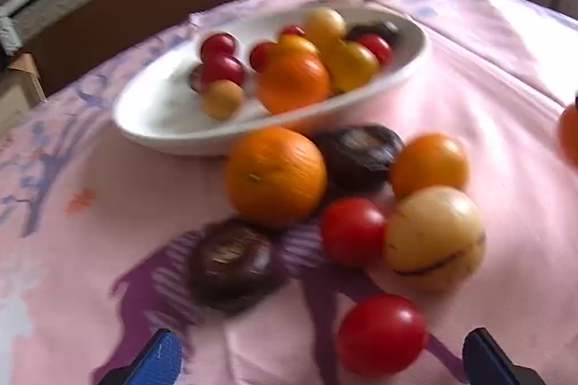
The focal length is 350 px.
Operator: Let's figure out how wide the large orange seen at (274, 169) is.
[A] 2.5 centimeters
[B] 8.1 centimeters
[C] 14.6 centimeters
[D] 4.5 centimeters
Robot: D
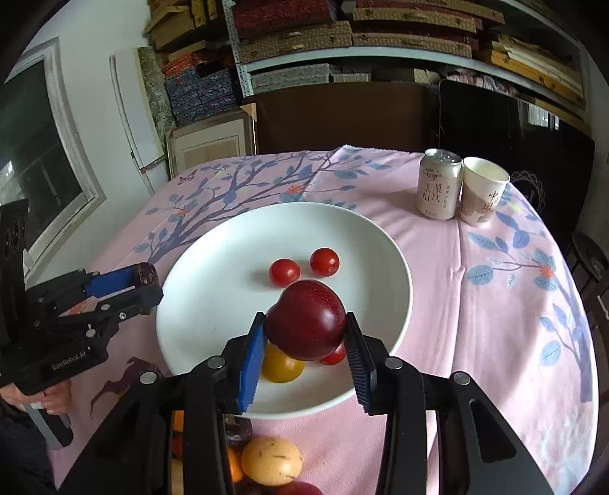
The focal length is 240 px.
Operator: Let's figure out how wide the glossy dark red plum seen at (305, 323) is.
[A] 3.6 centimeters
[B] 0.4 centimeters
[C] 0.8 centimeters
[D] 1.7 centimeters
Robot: A
